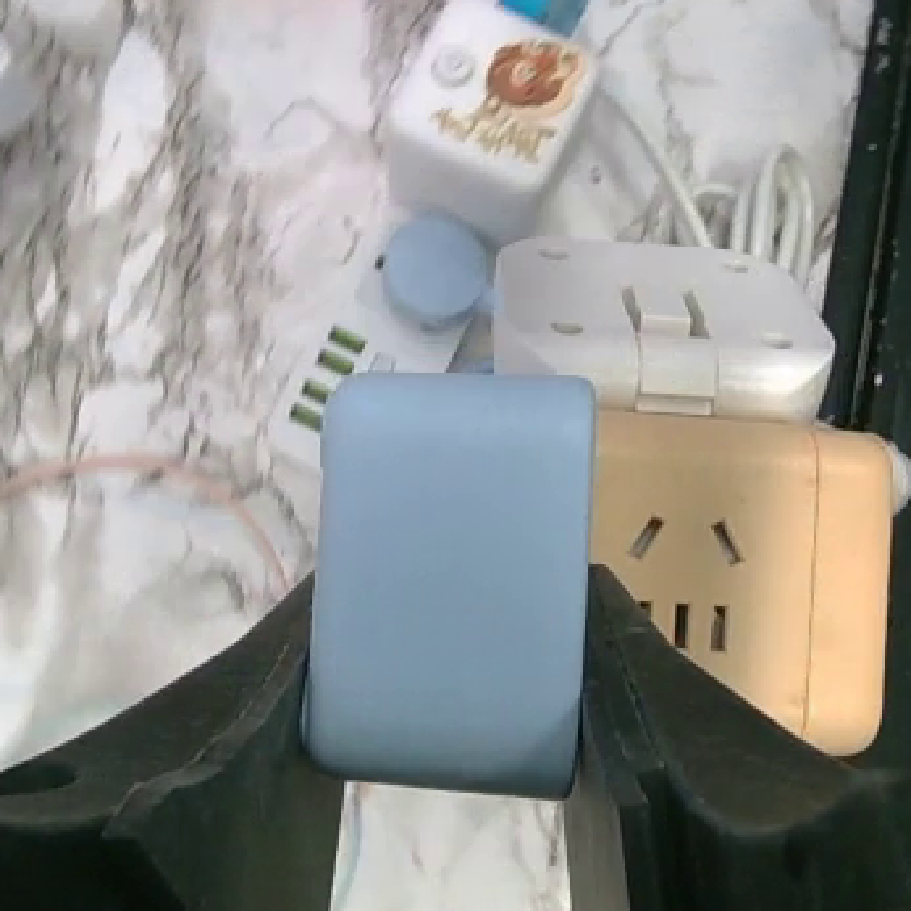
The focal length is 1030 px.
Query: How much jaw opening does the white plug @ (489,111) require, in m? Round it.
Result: around 0.06 metres
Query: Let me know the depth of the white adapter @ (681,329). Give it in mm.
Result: around 199 millimetres
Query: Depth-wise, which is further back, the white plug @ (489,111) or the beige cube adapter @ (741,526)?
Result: the white plug
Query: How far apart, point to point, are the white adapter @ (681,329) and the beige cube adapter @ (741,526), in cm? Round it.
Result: around 5 centimetres
